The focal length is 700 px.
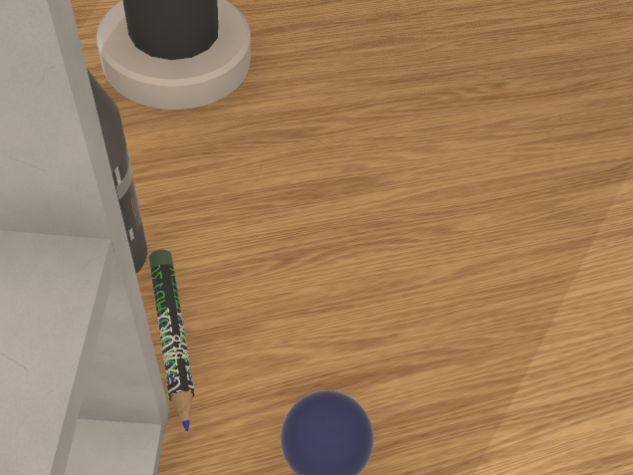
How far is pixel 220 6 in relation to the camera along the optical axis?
0.645 metres

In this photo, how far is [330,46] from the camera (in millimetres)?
679

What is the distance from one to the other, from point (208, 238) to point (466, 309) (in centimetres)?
20.2

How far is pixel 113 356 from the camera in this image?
359mm

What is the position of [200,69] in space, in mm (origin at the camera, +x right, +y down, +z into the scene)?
(-98, -143, 595)

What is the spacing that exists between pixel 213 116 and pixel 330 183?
0.124 metres

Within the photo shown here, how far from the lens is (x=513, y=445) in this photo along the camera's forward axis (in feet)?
1.518

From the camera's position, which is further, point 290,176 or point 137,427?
point 290,176

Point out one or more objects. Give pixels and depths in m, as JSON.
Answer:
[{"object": "marker", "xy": [172, 335], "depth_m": 0.470}, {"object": "ball", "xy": [326, 436], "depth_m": 0.399}]

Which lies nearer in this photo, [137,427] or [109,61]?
[137,427]

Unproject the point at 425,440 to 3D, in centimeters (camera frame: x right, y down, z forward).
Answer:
(7.1, 13.3, 46.0)

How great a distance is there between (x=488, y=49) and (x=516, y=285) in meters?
0.275

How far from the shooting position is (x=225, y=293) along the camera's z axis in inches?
20.14

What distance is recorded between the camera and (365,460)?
1.351ft

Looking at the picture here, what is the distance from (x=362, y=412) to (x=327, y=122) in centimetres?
28.8

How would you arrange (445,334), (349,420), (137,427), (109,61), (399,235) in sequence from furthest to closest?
(109,61), (399,235), (445,334), (137,427), (349,420)

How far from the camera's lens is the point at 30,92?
0.690 ft

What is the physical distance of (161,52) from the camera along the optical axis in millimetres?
593
